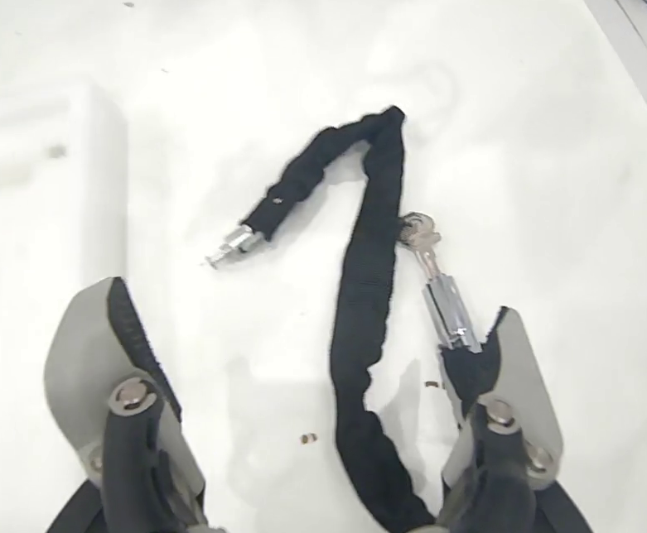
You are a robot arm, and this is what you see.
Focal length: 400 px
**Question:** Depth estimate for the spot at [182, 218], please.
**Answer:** 11.1 inches.

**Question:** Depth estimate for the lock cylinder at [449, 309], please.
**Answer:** 9.4 inches.

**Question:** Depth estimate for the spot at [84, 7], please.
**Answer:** 14.3 inches.

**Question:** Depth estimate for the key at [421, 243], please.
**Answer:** 10.3 inches.

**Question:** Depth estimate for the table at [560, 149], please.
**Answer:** 10.9 inches.

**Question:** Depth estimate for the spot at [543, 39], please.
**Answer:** 12.2 inches.

